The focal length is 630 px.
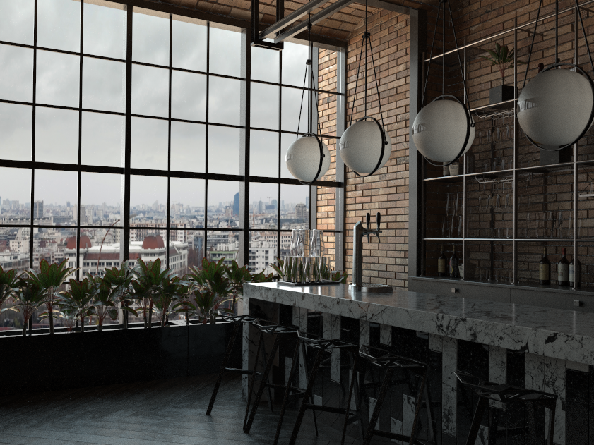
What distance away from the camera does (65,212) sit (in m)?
5.70

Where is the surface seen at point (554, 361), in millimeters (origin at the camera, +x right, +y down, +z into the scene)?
(1083, 584, 2600)

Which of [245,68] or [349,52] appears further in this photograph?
[349,52]

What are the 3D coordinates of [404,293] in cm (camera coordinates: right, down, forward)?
(70, 46, 405)

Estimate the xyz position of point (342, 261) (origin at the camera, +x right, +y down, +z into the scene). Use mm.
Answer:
(520, 448, 7072)

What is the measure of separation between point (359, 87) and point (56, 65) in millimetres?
3103

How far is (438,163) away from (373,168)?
2391 millimetres

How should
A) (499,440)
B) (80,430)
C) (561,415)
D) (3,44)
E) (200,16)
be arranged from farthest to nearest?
(200,16) > (3,44) > (80,430) > (499,440) > (561,415)

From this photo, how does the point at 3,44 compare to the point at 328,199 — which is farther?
the point at 328,199

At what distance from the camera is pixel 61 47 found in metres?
5.71

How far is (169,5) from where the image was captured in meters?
6.15

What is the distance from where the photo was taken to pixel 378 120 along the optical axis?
6622 millimetres

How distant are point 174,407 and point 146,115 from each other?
287 cm

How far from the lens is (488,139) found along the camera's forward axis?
5412mm

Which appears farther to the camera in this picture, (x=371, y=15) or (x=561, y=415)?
(x=371, y=15)

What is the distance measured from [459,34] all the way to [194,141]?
2827 mm

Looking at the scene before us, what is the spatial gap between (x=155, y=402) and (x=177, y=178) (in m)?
2.33

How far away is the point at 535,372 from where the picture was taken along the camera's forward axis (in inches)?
106

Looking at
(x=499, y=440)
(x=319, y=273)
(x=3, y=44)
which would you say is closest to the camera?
(x=499, y=440)

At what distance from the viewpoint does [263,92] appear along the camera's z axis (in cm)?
670

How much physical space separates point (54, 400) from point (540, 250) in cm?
404

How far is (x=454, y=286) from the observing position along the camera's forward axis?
5437 millimetres

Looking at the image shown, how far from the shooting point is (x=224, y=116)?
6476 mm
